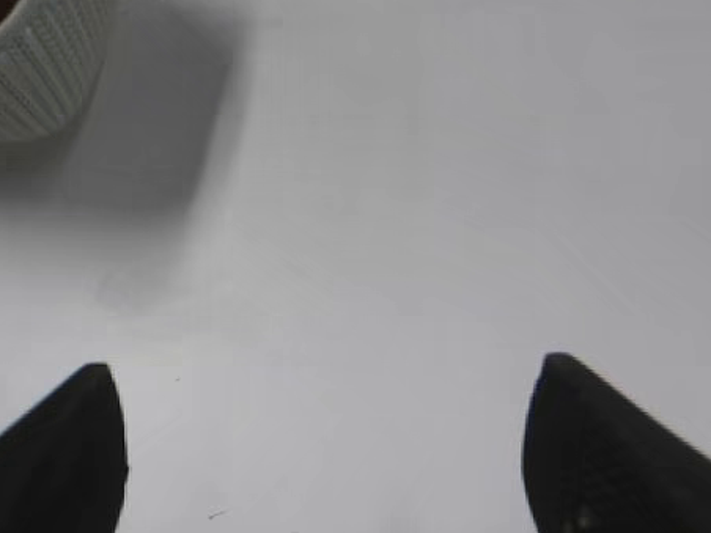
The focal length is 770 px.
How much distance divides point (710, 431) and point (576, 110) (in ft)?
0.46

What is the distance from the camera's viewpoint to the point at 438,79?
0.34m

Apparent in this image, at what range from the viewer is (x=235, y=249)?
321 mm

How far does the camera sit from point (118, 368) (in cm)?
30.7

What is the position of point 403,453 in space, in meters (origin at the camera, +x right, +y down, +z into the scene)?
(0.018, 0.071, 0.295)

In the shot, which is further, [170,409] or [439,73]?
[439,73]

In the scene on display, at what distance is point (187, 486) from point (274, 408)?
0.142ft

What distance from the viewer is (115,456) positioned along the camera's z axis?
0.11 m

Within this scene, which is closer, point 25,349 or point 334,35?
point 25,349

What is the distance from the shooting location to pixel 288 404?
0.989 ft

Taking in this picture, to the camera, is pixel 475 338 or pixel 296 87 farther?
pixel 296 87

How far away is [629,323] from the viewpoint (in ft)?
1.01

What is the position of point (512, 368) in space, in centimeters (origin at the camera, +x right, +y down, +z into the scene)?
(6.1, 4.0, 30.4)

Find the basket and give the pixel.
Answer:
[3,71]

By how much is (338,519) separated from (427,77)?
19.0cm

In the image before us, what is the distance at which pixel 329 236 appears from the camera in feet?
1.06

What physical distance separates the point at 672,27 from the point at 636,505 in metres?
0.32

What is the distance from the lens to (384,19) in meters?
0.35
